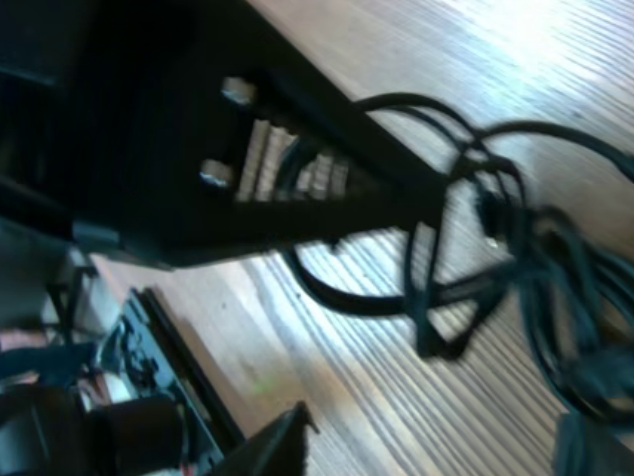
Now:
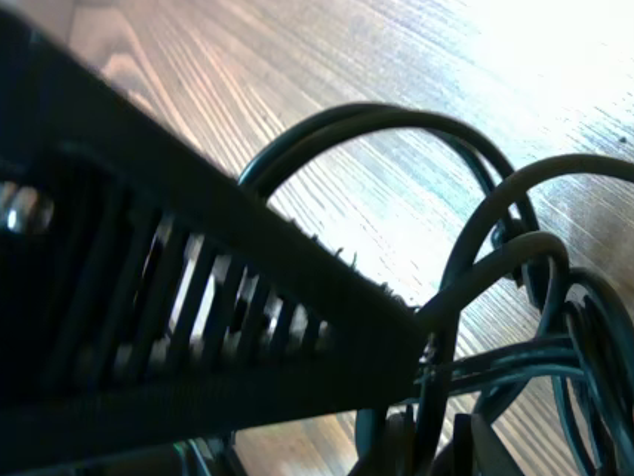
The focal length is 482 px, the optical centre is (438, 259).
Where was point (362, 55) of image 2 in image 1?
[357, 50]
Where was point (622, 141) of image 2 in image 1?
[576, 115]
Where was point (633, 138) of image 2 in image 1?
[584, 113]
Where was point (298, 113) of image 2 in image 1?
hidden
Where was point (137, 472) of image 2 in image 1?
[140, 430]
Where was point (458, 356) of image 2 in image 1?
hidden
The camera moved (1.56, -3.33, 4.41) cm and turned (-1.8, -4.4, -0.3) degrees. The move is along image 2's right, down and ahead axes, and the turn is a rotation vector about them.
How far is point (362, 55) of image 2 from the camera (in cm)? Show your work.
Same point in image 1: (357, 50)
Lens distortion: small
Without the rotation = (357, 50) rotated by (1.8, 4.4, 0.3) degrees = (395, 34)
Disparity in x = 395 - 362 = 33 px
Pixels from centre = 395 - 438 = -43 px
Depth = (focal length * move right - pixels from centre * move ahead) / disparity = (482 * 1.56 - (-43) * 4.41) / 33 = (751.92 - (-189.63)) / 33 = 941.55 / 33 = 28.5 cm
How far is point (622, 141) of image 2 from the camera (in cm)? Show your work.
Same point in image 1: (576, 115)
Lens distortion: small
Without the rotation = (576, 115) rotated by (1.8, 4.4, 0.3) degrees = (620, 95)
Disparity in y = 95 - 141 = -46 px
Pixels from centre = 95 - 259 = -164 px
Depth = (focal length * move down - pixels from centre * move ahead) / disparity = (482 * (-3.33) - (-164) * 4.41) / (-46) = (-1605.06 - (-723.24)) / (-46) = -881.82 / (-46) = 19.2 cm
